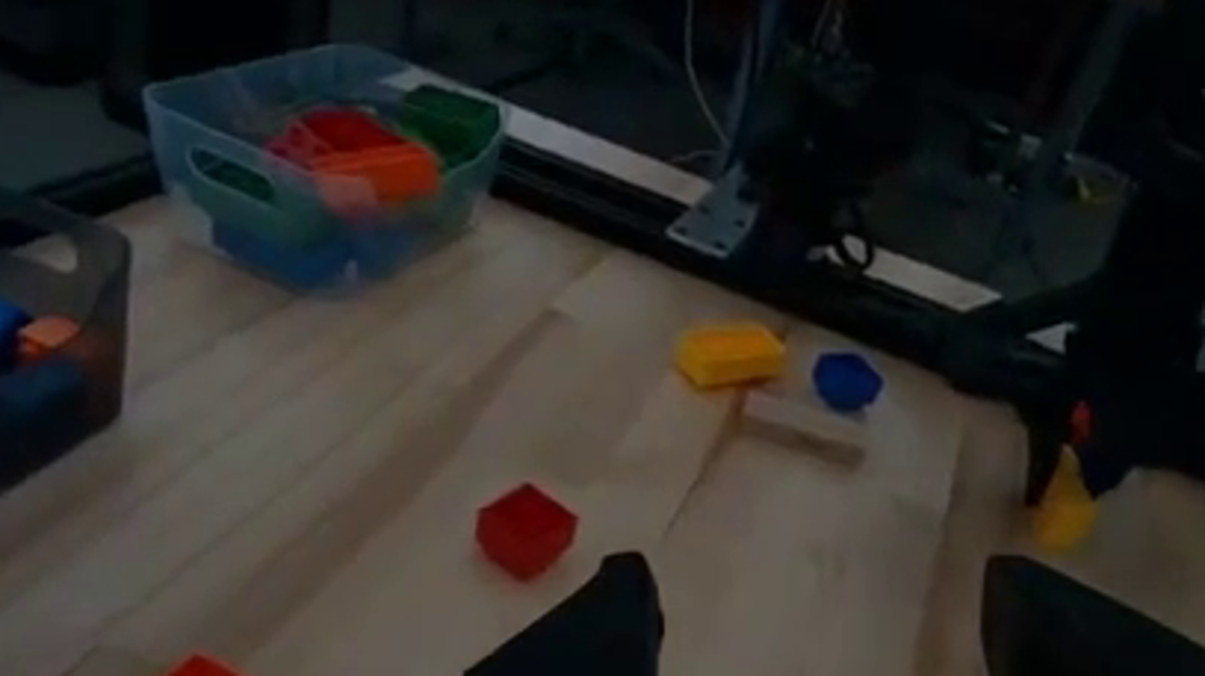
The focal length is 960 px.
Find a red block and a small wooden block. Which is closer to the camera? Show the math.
Red block: at (530, 523), depth ≈ 42.4 cm
Small wooden block: at (784, 420), depth ≈ 56.8 cm
Comparison: 42.4 < 56.8
Answer: red block
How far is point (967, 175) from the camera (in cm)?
357.3
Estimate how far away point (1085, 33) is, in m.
3.13
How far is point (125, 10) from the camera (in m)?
2.30
